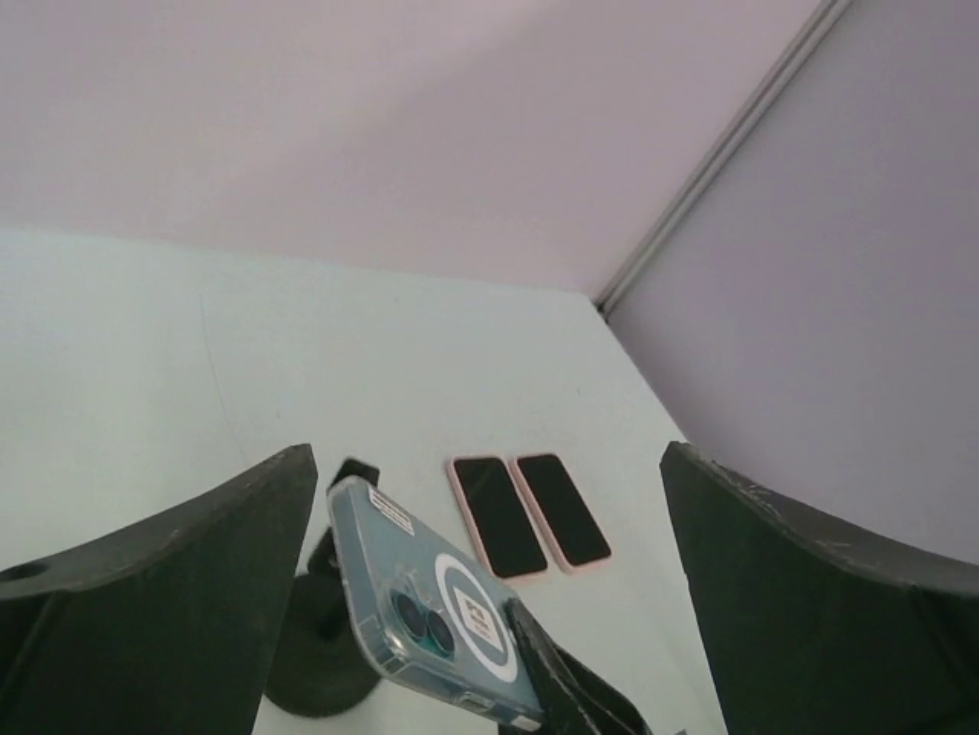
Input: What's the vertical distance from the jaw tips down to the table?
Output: The tips are 38.8 cm up.
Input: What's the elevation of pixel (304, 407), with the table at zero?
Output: Its height is 0.0 cm.
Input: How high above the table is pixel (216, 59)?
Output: Its height is 22.7 cm.
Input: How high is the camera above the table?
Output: The camera is at 49.0 cm.
